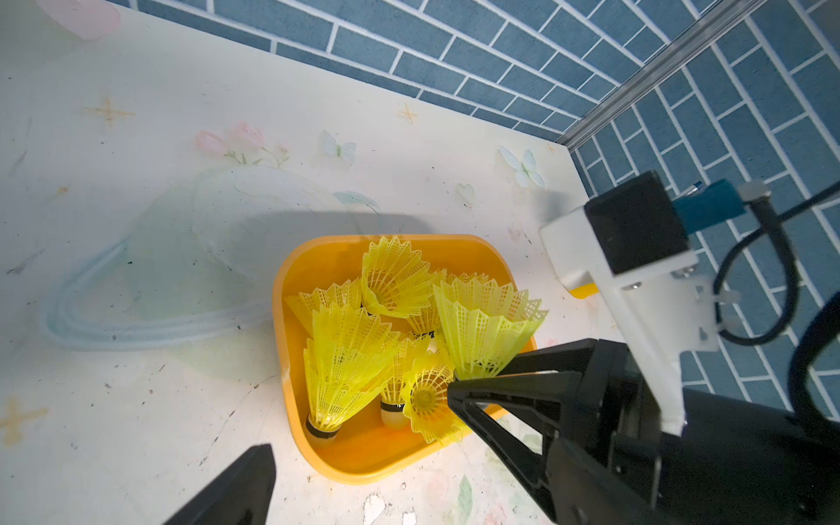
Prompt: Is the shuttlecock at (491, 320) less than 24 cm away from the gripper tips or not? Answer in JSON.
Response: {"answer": true}

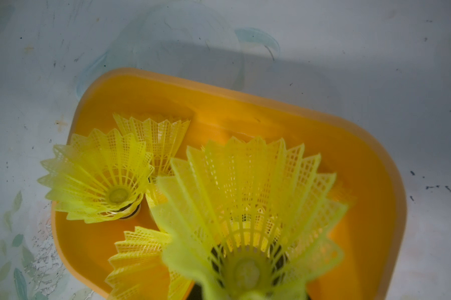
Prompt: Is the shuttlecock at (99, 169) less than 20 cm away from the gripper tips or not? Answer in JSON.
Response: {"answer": true}

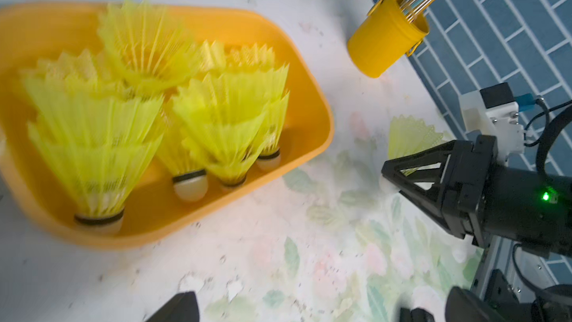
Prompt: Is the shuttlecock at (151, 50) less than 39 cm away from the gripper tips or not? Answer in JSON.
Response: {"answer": true}

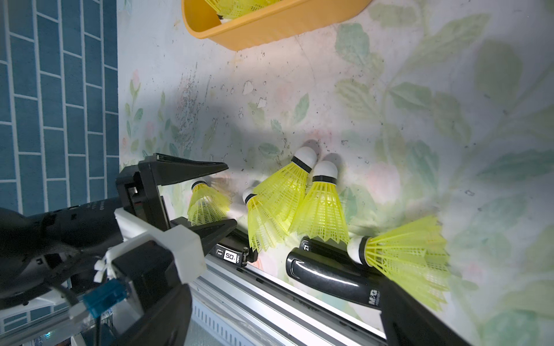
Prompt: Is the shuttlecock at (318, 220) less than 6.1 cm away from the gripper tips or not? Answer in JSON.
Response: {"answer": false}

